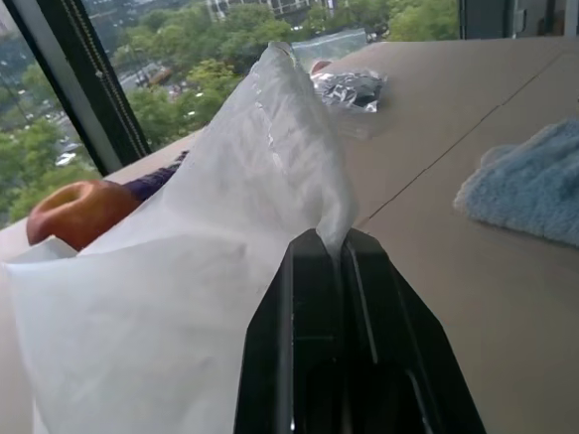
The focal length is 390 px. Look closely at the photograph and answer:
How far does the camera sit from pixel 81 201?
0.305 meters

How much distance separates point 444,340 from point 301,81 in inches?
3.82

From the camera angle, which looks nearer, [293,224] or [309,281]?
[309,281]

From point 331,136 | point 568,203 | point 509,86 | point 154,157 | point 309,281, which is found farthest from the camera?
point 154,157

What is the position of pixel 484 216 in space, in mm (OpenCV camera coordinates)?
(126, -1, 252)

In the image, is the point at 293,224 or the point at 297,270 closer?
the point at 297,270

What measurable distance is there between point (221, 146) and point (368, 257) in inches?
3.65

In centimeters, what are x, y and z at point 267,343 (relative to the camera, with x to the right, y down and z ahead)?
(-0.3, 2.0, 6.2)

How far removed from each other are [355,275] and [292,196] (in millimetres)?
50

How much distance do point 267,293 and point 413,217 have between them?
8.92 inches

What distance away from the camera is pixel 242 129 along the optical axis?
0.474ft

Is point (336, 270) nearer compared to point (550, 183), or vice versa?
point (336, 270)

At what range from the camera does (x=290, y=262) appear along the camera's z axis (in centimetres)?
7.5

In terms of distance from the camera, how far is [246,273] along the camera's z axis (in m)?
0.132

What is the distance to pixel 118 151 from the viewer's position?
2.633 feet

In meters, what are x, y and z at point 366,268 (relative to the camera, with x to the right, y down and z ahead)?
(0.014, 0.010, 0.073)

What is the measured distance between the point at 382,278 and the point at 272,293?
0.80 inches

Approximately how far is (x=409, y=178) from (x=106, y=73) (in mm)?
693

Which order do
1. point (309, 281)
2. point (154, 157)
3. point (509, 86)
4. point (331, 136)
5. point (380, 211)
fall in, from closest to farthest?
1. point (309, 281)
2. point (331, 136)
3. point (380, 211)
4. point (509, 86)
5. point (154, 157)

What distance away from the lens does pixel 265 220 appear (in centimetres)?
13.3

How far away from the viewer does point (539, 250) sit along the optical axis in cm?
22.5

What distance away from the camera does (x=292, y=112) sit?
0.124 m

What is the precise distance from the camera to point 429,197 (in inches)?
11.61
